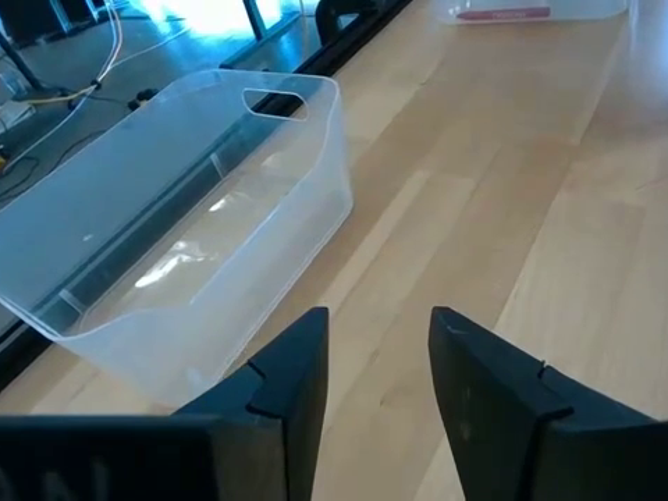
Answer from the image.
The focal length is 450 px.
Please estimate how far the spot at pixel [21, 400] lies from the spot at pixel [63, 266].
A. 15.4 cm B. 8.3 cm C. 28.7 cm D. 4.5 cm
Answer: B
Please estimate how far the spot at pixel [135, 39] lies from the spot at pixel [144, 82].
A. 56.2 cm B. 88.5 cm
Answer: B
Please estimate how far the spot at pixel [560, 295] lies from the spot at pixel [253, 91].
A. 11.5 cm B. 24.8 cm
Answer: B
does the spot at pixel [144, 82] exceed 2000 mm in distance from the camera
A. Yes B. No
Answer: A
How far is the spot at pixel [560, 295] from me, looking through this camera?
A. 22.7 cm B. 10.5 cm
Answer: A
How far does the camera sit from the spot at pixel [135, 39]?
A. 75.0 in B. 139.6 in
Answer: B
